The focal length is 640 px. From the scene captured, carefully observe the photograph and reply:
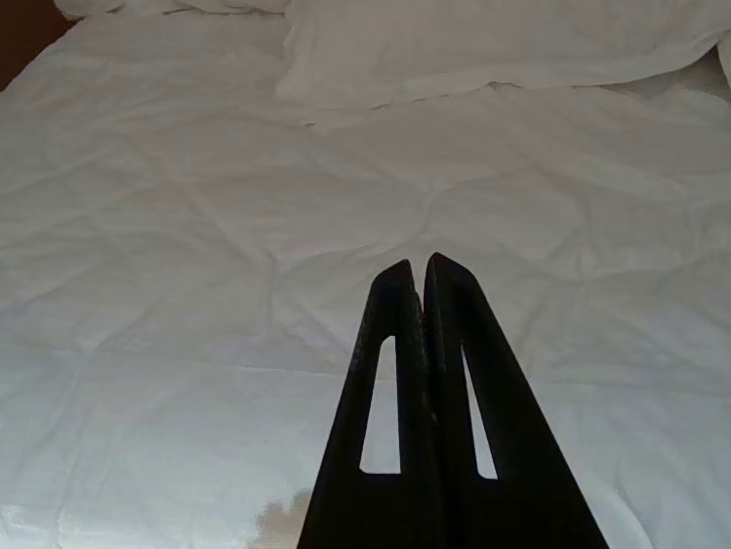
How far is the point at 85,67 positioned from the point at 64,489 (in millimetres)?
737

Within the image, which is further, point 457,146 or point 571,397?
point 457,146

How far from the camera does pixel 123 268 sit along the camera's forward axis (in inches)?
25.70

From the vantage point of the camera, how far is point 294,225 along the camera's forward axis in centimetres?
70.5

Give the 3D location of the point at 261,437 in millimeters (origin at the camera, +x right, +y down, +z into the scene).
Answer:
(-83, 130, 502)

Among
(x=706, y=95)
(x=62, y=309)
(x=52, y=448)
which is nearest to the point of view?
(x=52, y=448)

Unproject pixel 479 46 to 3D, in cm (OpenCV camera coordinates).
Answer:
(15.8, -31.4, 89.6)

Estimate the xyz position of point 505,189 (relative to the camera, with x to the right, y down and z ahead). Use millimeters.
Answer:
(161, -98, 741)

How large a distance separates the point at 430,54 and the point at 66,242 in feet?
1.763

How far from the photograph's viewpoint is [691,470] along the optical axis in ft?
1.543

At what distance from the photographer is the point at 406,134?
83.9 cm

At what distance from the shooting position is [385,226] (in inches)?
27.64

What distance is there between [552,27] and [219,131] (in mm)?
474

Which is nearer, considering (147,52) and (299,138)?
(299,138)

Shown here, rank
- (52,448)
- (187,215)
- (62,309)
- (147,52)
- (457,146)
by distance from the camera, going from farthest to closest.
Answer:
(147,52) > (457,146) > (187,215) > (62,309) > (52,448)

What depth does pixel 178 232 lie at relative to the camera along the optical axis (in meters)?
0.697

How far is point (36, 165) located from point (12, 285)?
0.745 ft

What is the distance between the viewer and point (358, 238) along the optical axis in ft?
2.250

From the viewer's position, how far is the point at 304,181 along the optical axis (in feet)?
2.518

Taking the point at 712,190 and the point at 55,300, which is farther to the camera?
the point at 712,190

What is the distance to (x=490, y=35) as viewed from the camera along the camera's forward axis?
0.891 metres

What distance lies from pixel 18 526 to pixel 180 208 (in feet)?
1.215

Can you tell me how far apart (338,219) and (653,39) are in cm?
52.3
